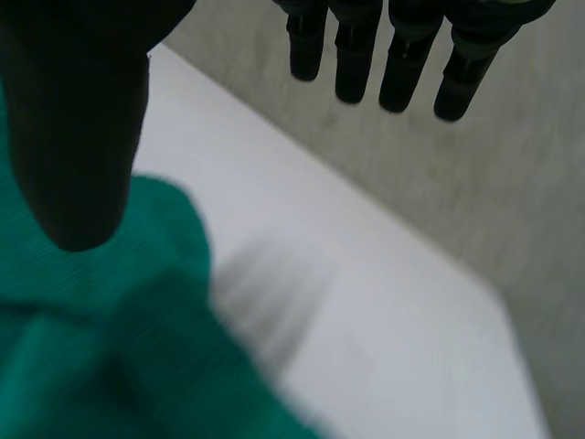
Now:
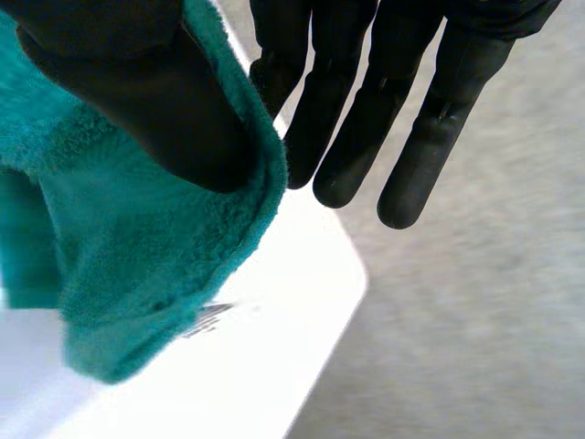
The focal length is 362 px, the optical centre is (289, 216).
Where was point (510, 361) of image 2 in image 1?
out of view
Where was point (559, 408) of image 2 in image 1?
out of view
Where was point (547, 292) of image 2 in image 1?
out of view
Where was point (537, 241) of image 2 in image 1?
out of view
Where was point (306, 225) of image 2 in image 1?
[415, 264]
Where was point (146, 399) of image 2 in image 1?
out of view
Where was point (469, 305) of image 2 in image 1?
out of view
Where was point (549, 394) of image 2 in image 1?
out of view
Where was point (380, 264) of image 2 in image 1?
[506, 275]
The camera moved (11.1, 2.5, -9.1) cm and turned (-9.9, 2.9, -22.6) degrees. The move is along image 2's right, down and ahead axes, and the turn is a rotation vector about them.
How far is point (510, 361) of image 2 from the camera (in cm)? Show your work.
In image 1: out of view, so can't triangulate
Depth by eye ≈ 70.6 cm
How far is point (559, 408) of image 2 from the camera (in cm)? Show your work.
In image 1: out of view, so can't triangulate
Depth by eye ≈ 69.2 cm
